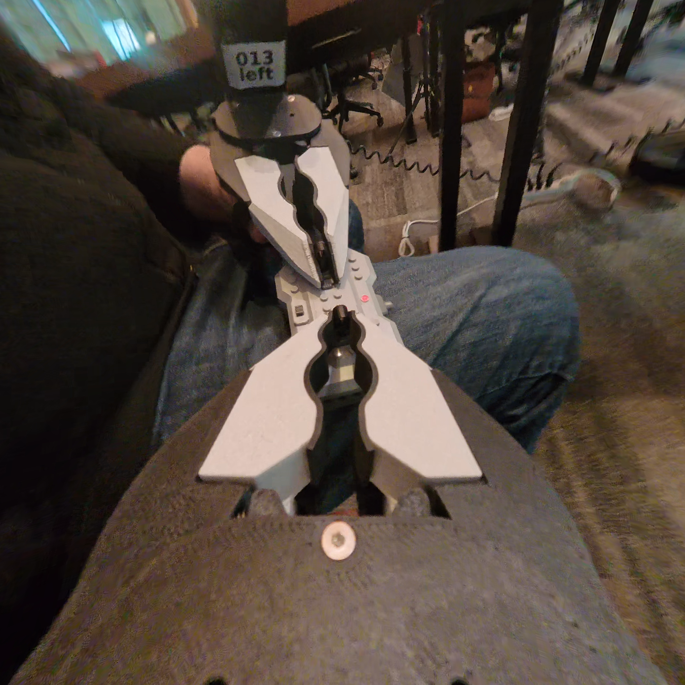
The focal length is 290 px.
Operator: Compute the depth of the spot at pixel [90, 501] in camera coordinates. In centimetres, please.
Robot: Roughly 13.9 centimetres
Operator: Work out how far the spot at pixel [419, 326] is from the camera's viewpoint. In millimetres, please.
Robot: Roughly 197 millimetres
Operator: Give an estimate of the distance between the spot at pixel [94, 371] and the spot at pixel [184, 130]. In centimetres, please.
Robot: Roughly 352.9 centimetres
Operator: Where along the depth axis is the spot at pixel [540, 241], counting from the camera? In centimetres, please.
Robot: Roughly 116.8 centimetres
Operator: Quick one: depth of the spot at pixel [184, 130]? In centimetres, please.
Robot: Roughly 270.0 centimetres
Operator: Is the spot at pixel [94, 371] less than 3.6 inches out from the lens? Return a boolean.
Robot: False
